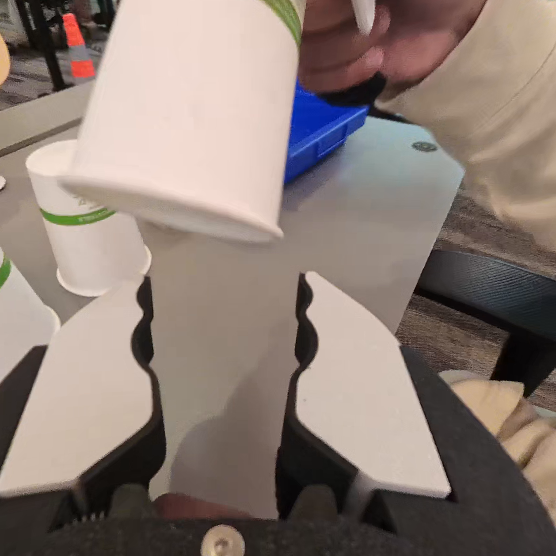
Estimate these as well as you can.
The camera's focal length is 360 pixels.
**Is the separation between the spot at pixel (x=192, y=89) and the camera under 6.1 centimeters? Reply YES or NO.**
NO

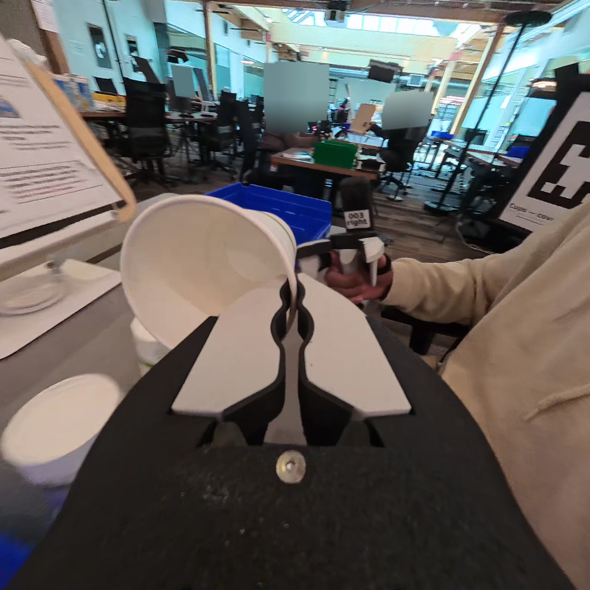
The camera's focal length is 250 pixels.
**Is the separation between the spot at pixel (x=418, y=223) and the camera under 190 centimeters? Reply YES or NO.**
NO

